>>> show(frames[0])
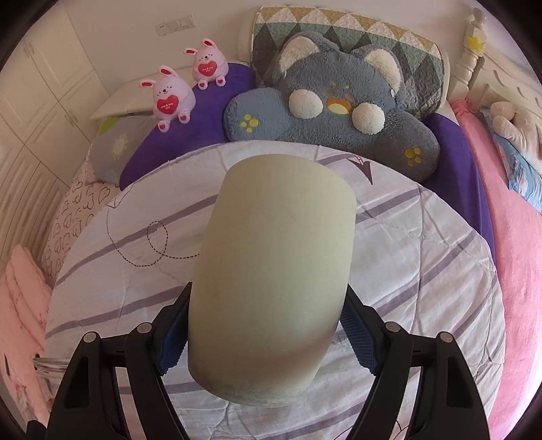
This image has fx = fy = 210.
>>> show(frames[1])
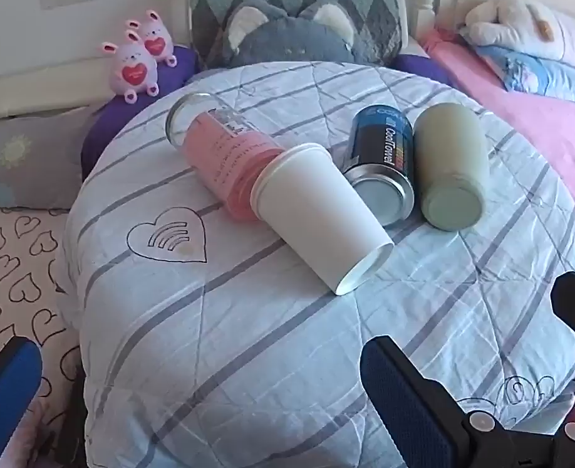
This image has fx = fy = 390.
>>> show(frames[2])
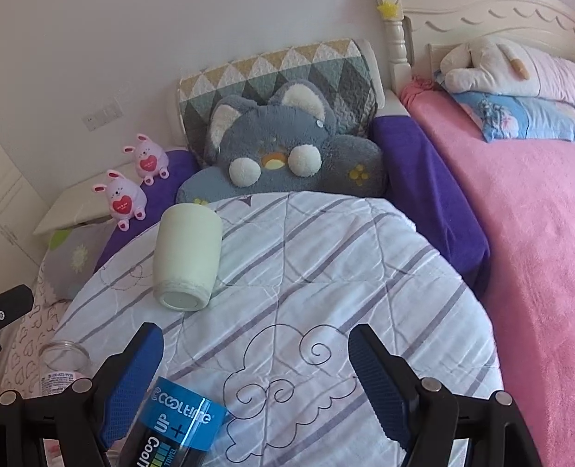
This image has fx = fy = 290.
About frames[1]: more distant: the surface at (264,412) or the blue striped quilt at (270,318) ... blue striped quilt at (270,318)
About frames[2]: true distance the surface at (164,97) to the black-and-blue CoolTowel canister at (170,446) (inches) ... 49
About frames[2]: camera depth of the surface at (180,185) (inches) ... 34
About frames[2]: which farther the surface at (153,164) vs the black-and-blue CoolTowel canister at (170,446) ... surface at (153,164)
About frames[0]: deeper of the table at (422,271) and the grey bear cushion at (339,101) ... grey bear cushion
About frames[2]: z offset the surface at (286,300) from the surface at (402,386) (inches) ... 8
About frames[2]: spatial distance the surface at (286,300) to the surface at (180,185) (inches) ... 28
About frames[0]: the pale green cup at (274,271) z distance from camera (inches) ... 3
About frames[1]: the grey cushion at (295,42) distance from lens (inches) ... 38
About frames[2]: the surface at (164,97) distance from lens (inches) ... 41
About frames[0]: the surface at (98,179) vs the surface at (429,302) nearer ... surface at (429,302)
